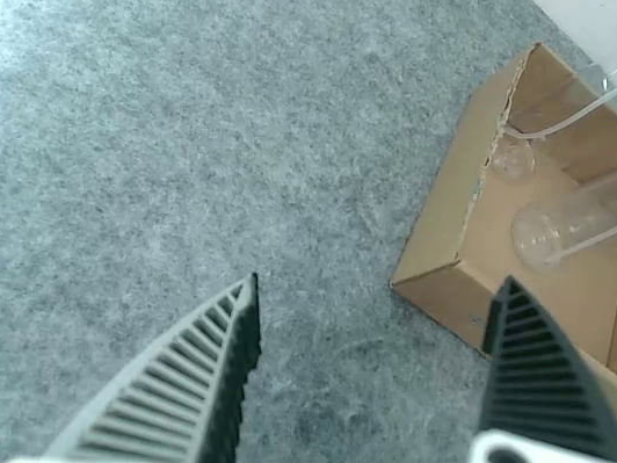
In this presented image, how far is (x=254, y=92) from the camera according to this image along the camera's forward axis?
0.964ft

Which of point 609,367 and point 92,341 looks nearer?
point 92,341

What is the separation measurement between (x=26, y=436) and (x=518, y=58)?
0.34m

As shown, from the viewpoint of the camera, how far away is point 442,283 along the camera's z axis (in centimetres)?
26.6

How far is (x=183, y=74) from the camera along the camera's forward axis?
0.28 metres

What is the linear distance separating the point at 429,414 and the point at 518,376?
19.9cm

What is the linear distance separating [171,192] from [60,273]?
0.203 ft

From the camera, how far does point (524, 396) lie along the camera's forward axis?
3.61 inches

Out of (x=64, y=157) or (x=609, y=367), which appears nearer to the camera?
(x=64, y=157)

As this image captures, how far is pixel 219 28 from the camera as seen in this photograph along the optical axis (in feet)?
0.98

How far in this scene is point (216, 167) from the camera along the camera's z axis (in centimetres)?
27.0

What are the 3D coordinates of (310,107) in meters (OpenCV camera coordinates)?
(0.001, -0.073, 0.308)

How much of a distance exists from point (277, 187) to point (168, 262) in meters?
0.07

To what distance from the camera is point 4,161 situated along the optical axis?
0.746 feet

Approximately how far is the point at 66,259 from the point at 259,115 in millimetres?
126

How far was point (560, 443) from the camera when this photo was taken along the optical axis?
0.261 ft

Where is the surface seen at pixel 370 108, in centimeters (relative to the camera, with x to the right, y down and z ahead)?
(3.8, -7.6, 32.2)

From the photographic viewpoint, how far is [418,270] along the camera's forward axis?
27.5cm

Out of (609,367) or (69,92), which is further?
(609,367)

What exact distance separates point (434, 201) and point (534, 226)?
3.47 inches

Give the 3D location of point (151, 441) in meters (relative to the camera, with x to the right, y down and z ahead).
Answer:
(-0.025, 0.033, 0.082)
